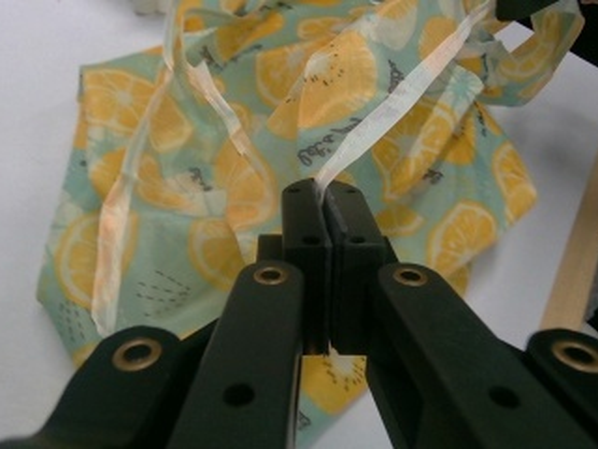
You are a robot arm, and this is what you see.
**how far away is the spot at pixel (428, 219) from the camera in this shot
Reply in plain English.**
Around 0.190 meters.

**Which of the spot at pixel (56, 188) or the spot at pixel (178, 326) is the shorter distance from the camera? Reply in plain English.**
I'd say the spot at pixel (178, 326).

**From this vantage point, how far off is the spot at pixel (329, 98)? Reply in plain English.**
The camera is 0.149 meters from the spot at pixel (329, 98).

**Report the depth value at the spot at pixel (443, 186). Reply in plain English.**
Roughly 0.196 meters from the viewpoint.

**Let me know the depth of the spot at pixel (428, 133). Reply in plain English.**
Depth: 0.183 meters.

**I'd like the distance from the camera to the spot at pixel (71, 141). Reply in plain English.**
It's about 0.216 meters away.

